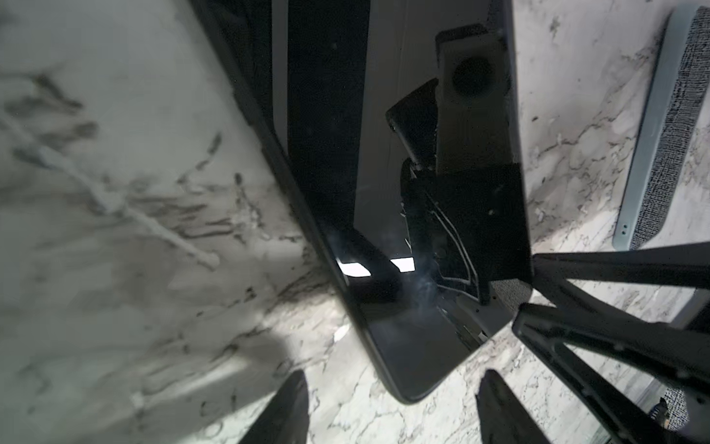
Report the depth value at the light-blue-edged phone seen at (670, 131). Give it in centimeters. 18.0 cm
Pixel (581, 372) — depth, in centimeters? 11.3 cm
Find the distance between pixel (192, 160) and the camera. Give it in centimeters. 7.4 cm
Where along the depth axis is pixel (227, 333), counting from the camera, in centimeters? 9.0 cm
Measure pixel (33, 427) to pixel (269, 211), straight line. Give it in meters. 0.060 m
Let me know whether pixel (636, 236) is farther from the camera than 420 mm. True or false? false
